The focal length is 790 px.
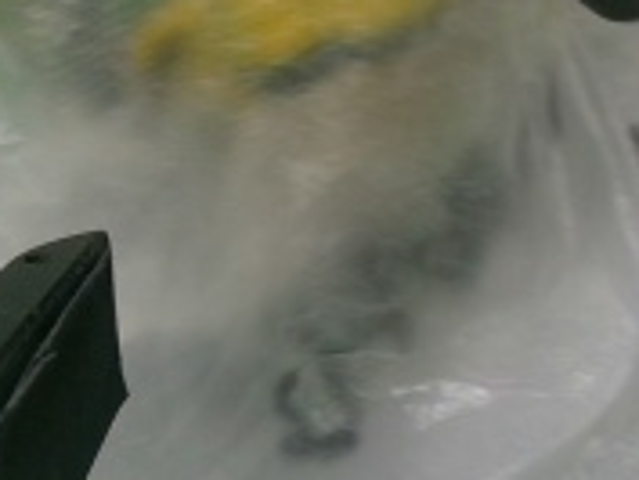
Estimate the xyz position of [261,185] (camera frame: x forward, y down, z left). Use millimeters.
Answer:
(183, -13, 14)

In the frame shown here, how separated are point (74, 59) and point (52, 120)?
1.8 cm

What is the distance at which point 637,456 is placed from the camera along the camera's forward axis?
17.0 centimetres

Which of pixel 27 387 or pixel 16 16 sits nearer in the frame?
pixel 27 387

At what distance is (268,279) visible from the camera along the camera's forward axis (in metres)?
0.177

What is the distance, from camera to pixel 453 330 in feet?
0.584

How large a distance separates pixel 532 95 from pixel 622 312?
0.058 m

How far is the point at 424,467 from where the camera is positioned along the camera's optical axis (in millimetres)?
167

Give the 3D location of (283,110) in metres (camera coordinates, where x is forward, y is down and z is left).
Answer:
(0.188, -0.031, 0.009)

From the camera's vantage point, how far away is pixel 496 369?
0.576ft

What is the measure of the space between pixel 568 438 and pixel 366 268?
57 mm

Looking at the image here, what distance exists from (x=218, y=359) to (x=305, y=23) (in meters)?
0.083

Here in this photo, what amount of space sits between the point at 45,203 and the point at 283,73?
0.063 metres

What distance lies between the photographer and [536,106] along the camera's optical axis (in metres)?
0.197

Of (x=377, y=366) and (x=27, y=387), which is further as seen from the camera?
(x=377, y=366)

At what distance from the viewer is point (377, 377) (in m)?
0.172

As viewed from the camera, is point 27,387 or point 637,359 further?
point 637,359

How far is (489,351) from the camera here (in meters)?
0.177

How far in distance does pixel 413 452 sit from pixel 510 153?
0.250ft

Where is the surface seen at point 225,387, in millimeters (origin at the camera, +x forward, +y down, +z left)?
(170, 32, 20)

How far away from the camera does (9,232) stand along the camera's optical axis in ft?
0.555
